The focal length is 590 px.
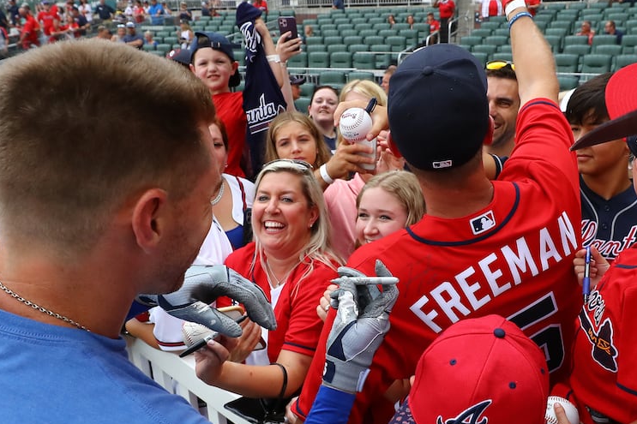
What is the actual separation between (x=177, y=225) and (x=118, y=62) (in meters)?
0.27

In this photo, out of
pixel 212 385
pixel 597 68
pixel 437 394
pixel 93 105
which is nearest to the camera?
pixel 93 105

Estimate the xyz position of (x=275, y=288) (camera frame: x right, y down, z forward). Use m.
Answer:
(-0.14, 0.27, 2.11)

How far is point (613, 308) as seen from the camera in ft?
3.90

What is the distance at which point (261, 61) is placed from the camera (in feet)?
12.1

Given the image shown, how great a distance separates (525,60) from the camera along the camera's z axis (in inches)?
78.7

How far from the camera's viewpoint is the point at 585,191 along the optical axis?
8.29 ft

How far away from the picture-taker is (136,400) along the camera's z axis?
0.94m

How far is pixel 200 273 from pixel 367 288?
0.40 m

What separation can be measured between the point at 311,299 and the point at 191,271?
1.59ft

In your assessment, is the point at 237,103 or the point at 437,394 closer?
the point at 437,394

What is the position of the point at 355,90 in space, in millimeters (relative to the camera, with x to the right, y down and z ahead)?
(242, -736, 3659)

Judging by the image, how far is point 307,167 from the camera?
2.20 metres

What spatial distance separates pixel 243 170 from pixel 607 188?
252cm

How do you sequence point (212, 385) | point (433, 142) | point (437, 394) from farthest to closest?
point (212, 385)
point (433, 142)
point (437, 394)

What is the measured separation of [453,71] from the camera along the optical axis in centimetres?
142

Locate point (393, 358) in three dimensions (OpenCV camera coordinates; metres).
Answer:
(0.20, 0.38, 1.49)

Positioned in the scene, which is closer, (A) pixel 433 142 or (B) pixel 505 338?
(B) pixel 505 338

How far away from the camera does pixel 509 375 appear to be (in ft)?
3.53

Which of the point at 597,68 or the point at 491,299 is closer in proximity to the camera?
the point at 491,299

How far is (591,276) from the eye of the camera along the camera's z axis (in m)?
2.49

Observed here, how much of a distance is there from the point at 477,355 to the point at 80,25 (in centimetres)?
2169

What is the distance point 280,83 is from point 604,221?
2184 millimetres
